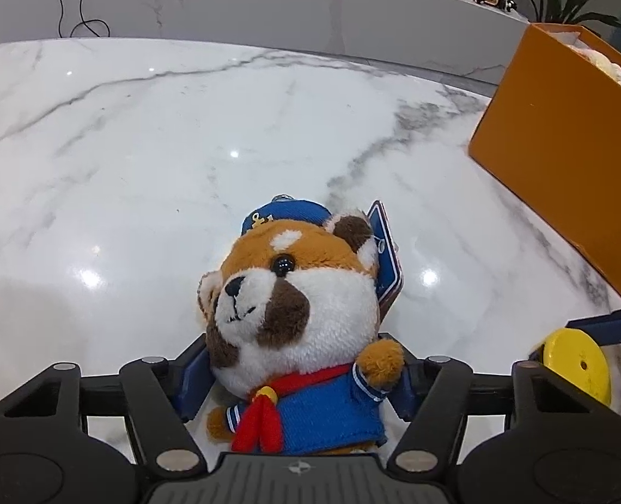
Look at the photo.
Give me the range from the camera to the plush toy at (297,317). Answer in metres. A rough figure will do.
0.12 metres
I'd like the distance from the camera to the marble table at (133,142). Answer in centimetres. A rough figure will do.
24 centimetres
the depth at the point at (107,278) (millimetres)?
177 millimetres
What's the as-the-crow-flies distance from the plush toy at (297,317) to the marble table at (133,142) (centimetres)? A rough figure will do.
19 centimetres
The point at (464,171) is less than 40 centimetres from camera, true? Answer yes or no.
Yes
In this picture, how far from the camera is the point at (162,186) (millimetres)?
219 millimetres
